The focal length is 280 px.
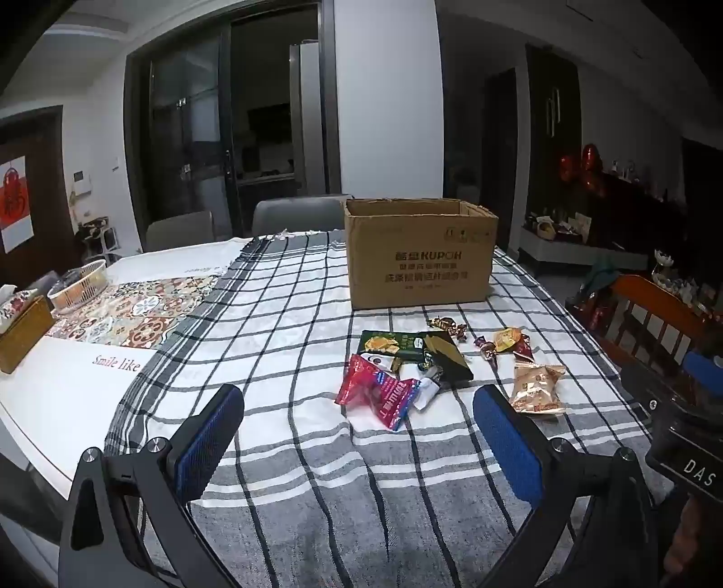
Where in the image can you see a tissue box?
(23,328)

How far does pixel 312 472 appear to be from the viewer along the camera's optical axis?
211mm

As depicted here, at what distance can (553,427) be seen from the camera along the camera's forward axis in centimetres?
22.4

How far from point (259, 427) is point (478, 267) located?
1.260 ft

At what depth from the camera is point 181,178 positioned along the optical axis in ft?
4.956

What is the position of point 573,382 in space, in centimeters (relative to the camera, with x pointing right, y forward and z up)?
(28.0, 27.4, -9.7)

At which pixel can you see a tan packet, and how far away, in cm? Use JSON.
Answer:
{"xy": [538, 389], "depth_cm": 24.0}

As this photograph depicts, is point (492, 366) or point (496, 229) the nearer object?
point (492, 366)

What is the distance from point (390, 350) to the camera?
34.1cm

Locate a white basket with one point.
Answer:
(79, 286)

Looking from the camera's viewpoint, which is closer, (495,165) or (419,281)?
(419,281)

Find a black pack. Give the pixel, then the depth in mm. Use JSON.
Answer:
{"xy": [414, 348], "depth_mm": 340}

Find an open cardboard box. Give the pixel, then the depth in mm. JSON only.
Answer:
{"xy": [418, 253], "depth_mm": 396}

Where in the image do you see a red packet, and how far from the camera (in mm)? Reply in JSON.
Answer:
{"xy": [377, 391], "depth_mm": 264}

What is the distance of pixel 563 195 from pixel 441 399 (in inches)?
112.43

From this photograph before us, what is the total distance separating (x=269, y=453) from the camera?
0.229 metres

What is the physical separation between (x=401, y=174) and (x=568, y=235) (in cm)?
171.9

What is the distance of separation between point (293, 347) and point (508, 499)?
0.316 meters

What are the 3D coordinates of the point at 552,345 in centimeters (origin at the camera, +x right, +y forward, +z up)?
(29.1, 34.0, -5.6)

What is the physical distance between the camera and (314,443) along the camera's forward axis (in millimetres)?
243

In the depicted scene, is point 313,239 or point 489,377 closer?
point 489,377

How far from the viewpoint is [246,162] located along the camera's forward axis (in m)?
3.295

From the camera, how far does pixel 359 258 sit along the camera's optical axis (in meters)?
0.396
